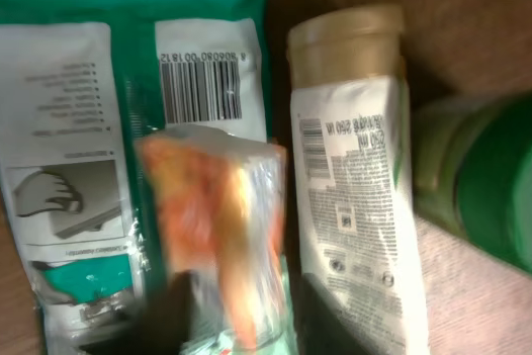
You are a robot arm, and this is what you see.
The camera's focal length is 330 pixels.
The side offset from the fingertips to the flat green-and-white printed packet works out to 8.3 cm left.
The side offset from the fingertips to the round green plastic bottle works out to 8.1 cm right.
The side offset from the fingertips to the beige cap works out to 4.1 cm right.
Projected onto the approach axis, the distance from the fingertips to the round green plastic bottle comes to 2.1 cm.
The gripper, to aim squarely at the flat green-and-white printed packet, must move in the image up.
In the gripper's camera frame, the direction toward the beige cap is up.
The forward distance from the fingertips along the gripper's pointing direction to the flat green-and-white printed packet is 7.1 cm.
